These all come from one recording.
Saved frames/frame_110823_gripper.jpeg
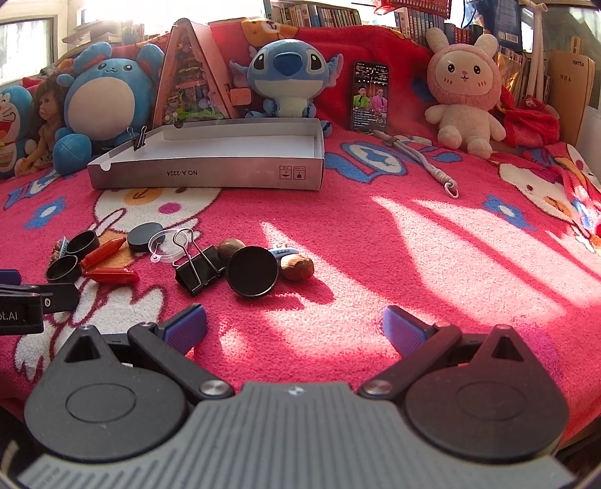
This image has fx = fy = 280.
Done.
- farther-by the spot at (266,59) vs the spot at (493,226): 6.7 in
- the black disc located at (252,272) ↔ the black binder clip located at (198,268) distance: 1.5 in
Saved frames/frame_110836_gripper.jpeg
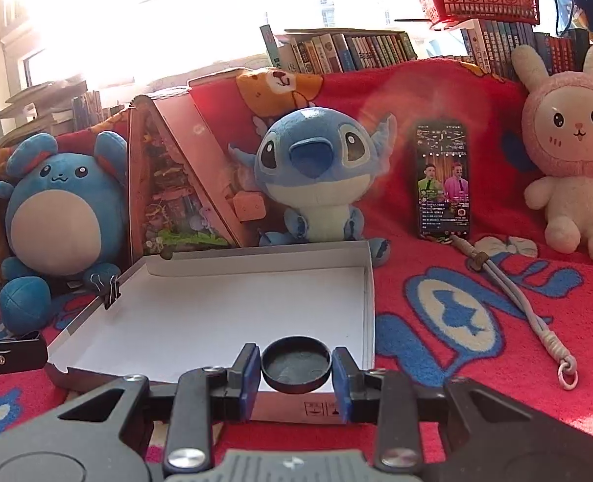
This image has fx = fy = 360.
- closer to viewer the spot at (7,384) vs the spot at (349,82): The spot at (7,384)
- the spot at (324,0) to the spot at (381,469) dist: 29.1 in
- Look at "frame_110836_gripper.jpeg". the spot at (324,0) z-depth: 23.3 in
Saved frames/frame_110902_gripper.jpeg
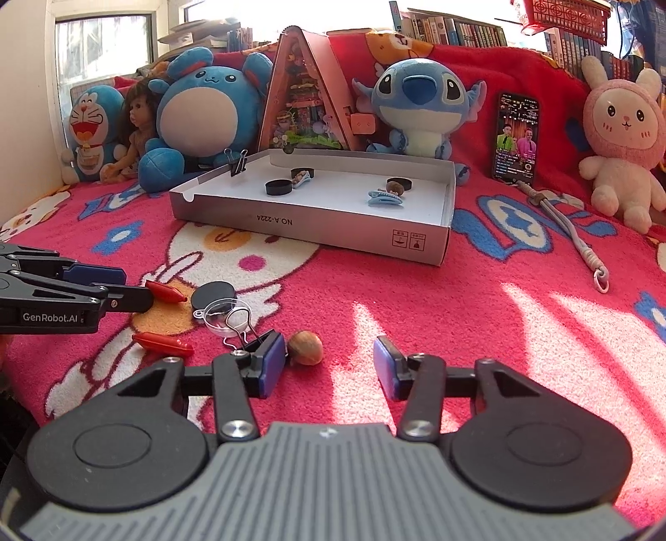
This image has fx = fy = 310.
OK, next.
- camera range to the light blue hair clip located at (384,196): 13.3 in
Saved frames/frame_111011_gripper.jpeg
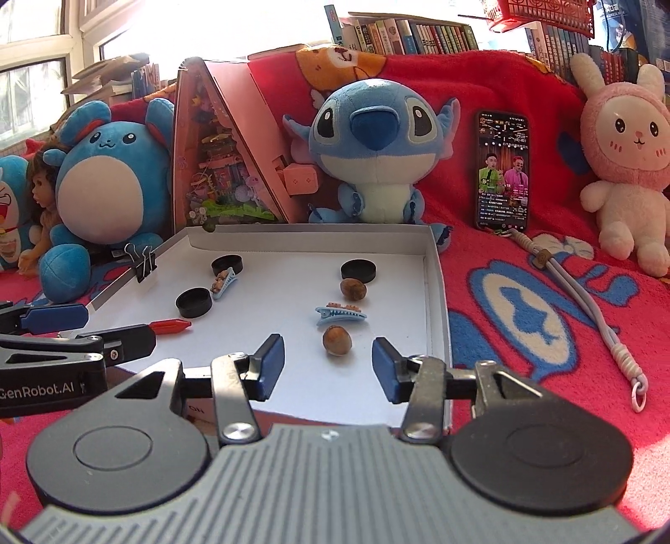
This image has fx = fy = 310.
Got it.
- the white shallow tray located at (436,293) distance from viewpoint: 8.9 in
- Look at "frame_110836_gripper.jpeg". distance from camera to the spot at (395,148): 19.1 in
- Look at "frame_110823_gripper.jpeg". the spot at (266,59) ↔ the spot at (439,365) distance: 19.6 in
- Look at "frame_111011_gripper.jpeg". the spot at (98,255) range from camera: 14.7 in
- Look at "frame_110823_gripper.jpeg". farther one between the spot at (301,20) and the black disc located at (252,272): The spot at (301,20)
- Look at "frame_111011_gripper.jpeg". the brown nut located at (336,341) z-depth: 8.2 in
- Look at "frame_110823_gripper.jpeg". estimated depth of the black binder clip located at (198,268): 7.0 in
